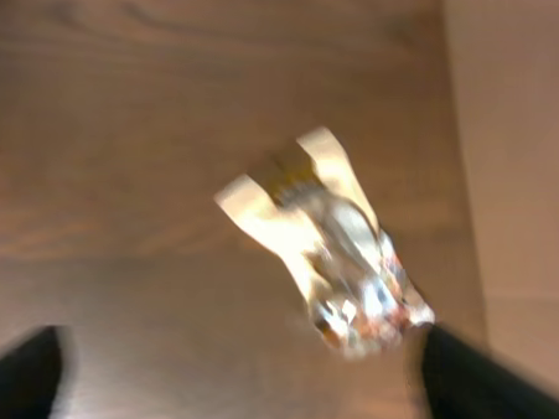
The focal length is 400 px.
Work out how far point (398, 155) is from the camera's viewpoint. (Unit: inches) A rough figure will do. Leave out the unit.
19
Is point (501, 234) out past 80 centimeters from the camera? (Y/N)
N.
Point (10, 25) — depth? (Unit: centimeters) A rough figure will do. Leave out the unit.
41
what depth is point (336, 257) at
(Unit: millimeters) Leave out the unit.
411
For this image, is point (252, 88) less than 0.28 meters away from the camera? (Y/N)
N.
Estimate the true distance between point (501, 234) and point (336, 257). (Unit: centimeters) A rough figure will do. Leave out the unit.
18
